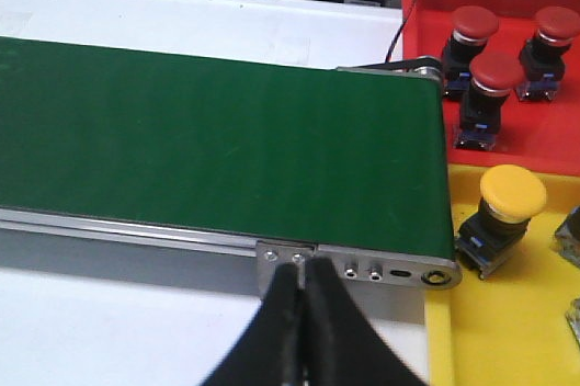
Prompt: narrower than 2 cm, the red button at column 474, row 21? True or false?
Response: False

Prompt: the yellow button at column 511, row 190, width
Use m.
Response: About 0.036 m, judging by the image.

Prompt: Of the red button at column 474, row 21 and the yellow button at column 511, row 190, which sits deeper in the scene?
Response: The red button sits farther back.

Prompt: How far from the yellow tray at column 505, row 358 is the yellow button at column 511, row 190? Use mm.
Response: About 103 mm apart.

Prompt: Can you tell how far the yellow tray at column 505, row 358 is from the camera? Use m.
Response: The camera is 0.328 m from the yellow tray at column 505, row 358.

